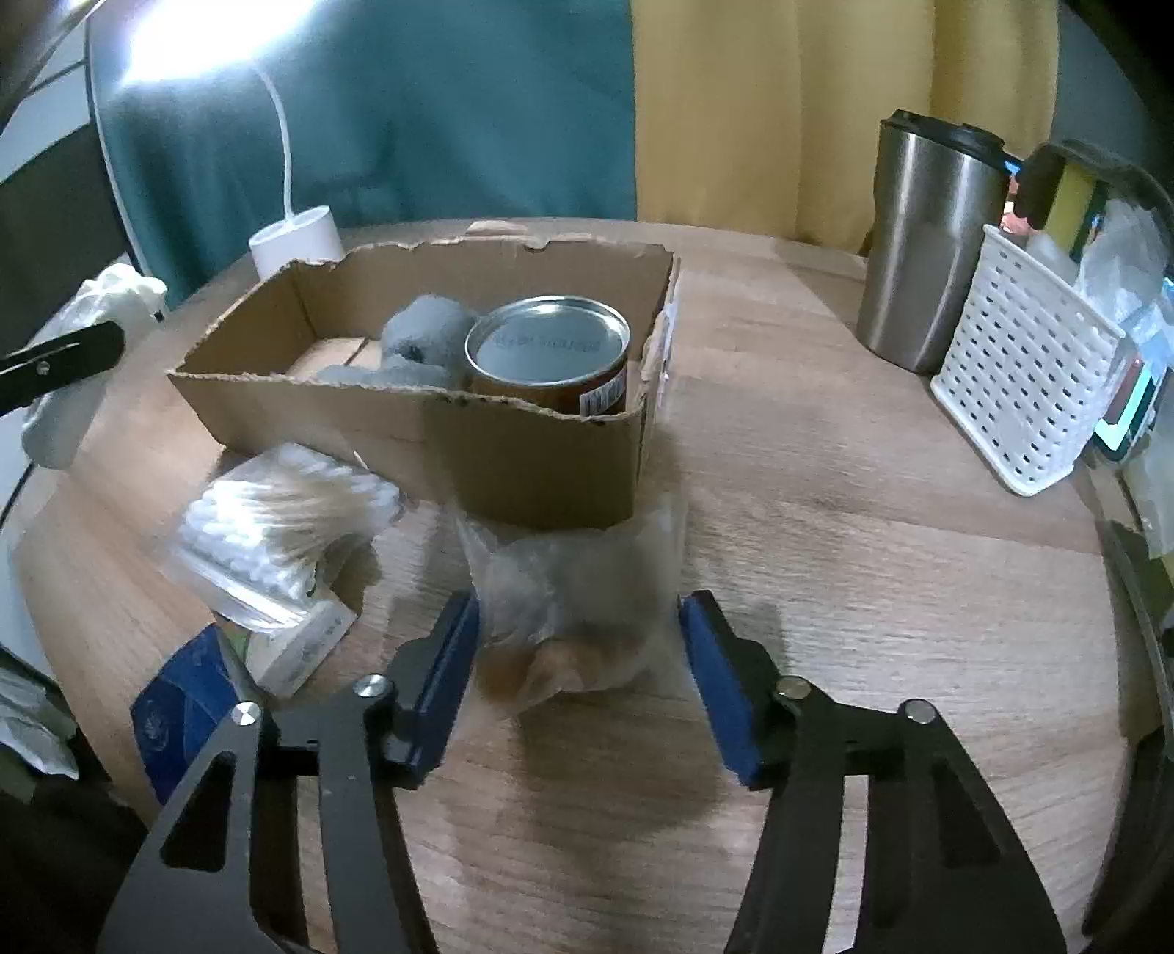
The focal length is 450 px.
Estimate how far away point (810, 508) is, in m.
0.171
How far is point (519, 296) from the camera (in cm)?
21.9
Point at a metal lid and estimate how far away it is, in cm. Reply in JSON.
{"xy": [548, 339], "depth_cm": 14.2}
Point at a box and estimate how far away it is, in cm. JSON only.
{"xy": [515, 461], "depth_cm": 13.9}
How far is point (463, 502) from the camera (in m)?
0.171
